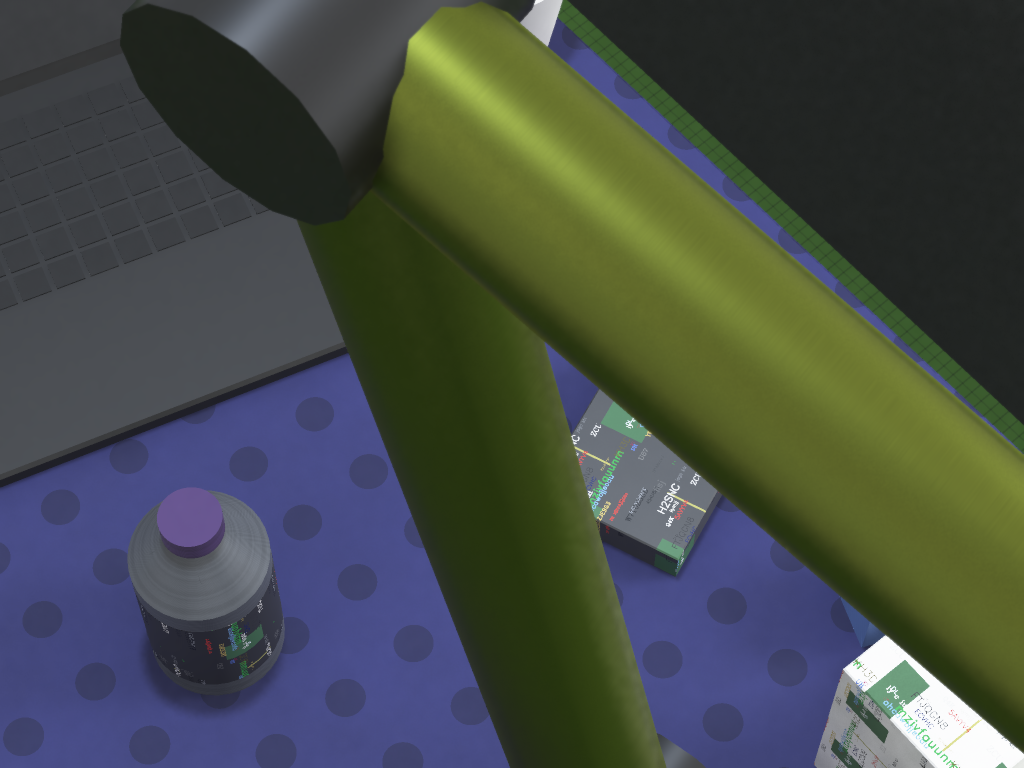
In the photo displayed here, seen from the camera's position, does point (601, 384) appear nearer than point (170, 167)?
Yes

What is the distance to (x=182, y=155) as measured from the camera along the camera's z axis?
4.802ft

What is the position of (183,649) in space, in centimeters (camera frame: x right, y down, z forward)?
(-15.7, 12.7, 128.2)

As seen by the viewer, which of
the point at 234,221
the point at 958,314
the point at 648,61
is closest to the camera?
the point at 234,221

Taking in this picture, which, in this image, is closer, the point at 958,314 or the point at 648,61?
the point at 958,314

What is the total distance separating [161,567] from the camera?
1.24 meters

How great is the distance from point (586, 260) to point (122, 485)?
74.1cm

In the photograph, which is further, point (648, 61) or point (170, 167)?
point (648, 61)

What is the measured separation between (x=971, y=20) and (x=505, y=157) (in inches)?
48.31

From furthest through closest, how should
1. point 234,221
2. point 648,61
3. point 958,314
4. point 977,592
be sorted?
point 648,61, point 958,314, point 234,221, point 977,592

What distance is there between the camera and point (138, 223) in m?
1.44

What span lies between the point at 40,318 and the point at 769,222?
1.297 ft

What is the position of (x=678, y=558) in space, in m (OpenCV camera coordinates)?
(0.083, 0.087, 1.344)

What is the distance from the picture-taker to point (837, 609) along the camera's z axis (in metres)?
1.35

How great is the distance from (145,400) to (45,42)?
222mm

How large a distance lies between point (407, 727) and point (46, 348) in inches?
11.12

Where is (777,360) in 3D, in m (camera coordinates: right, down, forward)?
(0.067, -0.006, 0.681)

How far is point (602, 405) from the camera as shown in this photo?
138.3 centimetres

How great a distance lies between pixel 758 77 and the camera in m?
2.15

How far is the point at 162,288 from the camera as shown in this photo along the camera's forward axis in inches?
56.15

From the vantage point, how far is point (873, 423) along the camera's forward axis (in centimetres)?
68.1

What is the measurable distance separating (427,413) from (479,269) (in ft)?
0.41

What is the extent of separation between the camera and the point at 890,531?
68.1 cm
